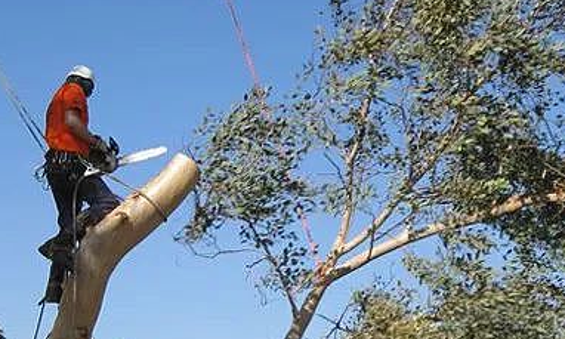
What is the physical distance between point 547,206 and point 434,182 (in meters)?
1.06

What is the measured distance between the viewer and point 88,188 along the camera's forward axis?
6.72 meters

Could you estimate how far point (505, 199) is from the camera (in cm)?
1000

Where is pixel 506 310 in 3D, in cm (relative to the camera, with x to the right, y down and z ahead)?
(165, 103, 884)

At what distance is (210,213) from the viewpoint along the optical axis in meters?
10.0

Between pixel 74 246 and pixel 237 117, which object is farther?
pixel 237 117

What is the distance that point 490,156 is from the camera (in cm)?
984

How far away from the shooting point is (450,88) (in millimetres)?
9622

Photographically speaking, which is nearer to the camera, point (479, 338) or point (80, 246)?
point (80, 246)

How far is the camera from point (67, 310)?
254 inches

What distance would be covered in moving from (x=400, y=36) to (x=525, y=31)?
1.01m

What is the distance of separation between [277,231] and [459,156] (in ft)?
5.31

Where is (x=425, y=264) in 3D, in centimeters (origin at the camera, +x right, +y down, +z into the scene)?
(111, 73, 935)

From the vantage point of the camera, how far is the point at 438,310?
9.07 m

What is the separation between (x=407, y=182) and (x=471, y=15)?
142 cm

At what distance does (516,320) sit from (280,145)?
241cm

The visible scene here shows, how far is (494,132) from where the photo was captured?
964cm

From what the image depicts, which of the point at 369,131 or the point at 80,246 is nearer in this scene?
the point at 80,246

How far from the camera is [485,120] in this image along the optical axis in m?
9.42

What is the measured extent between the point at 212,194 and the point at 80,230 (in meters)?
3.38

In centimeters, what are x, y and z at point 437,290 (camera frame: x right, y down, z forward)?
(118, 93, 920)
